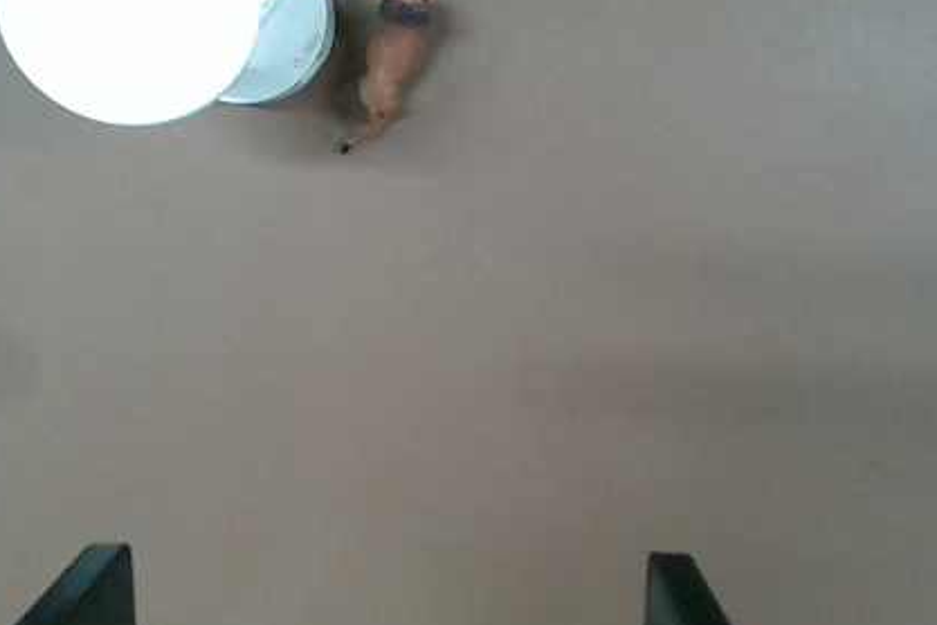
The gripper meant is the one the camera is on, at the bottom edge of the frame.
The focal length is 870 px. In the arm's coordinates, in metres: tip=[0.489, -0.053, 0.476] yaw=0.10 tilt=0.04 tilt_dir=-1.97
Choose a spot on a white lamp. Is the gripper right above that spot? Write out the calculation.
White lamp: pixel (147, 10)
Where the gripper would land: (445, 274)
Gap right in the picture ≈ -0.128 m
Gap up in the picture ≈ 0.154 m
Picture right, in the arm's axes = (cos(yaw), sin(yaw)) = (cos(0.10), sin(0.10)) = (0.995, 0.100)
Picture up, in the arm's axes = (-sin(yaw), cos(yaw)) = (-0.100, 0.995)
Move = gap right × picture right + gap up × picture up = -0.128 × (0.995, 0.100) + 0.154 × (-0.100, 0.995) = (-0.143, 0.140) m
Goal = tip + move = (0.489, -0.053) + (-0.143, 0.140) = (0.346, 0.087) m
Distance to move = √((-0.143)² + 0.140²) = 0.200 m
Lined up (within 0.02 m)? 0.200 ≥ 0.02, so no
